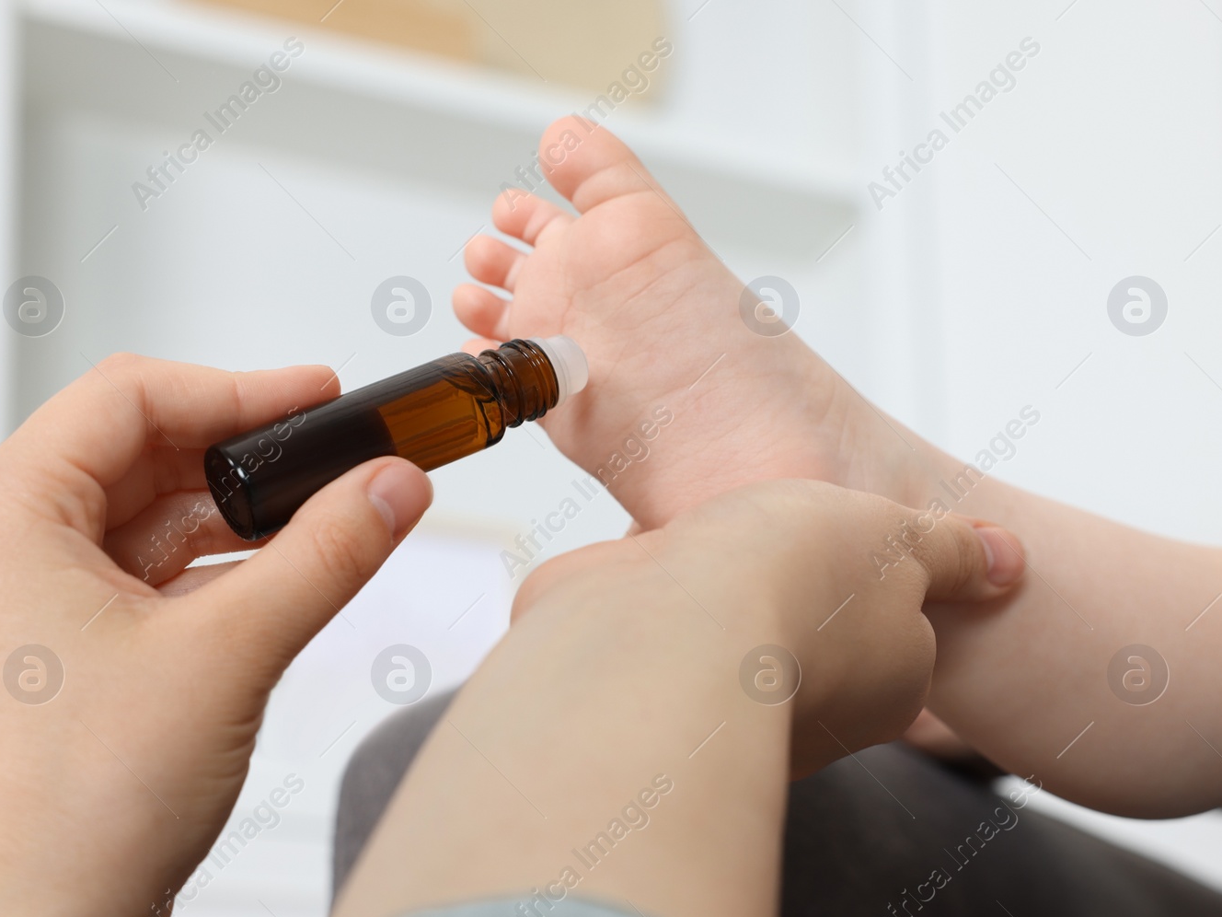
<question>Give the true size of the amber glass roller bottle @ (389, 427) along its longest axis. [cm]</question>
<answer>At its longest, the amber glass roller bottle @ (389, 427) measures roughly 7.7 centimeters.</answer>
<question>How wide does the amber glass roller bottle @ (389, 427) measure (cm)?</question>
<answer>The amber glass roller bottle @ (389, 427) measures 1.9 centimeters across.</answer>
<question>From the camera, how far is the amber glass roller bottle @ (389, 427) (cm)?</question>
<answer>From the lens, the amber glass roller bottle @ (389, 427) is about 26.8 centimeters away.</answer>
